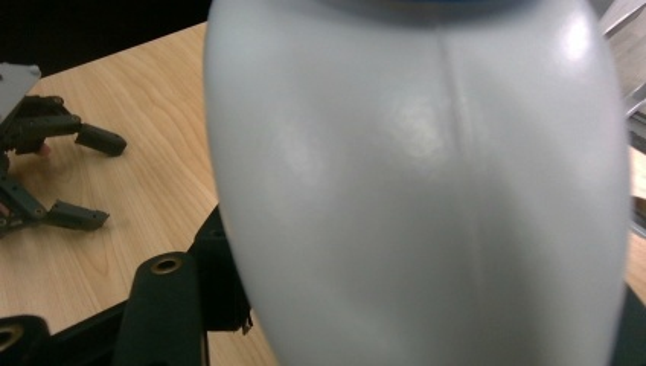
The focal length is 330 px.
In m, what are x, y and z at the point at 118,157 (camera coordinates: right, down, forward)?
(-0.211, -0.027, 0.341)

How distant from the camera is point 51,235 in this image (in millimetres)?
290

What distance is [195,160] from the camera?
13.36 inches

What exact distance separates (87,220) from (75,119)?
10.4 centimetres

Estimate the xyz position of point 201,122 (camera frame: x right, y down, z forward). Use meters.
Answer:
(-0.134, -0.069, 0.370)

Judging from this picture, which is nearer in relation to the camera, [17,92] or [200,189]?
[17,92]

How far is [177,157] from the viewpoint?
342mm

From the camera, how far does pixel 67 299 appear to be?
25.9 centimetres

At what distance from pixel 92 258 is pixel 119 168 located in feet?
0.317

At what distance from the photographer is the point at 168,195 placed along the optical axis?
12.41 inches

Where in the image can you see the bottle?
(427, 189)

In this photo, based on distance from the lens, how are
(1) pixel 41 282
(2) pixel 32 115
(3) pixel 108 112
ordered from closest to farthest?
(1) pixel 41 282
(2) pixel 32 115
(3) pixel 108 112

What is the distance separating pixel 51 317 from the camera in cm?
25.1

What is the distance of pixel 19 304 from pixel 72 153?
0.510 feet

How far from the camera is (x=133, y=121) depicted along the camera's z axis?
0.371m

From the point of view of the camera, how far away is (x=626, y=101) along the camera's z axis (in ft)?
3.971

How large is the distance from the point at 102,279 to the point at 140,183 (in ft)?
0.315

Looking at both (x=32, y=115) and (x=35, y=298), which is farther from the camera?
(x=32, y=115)
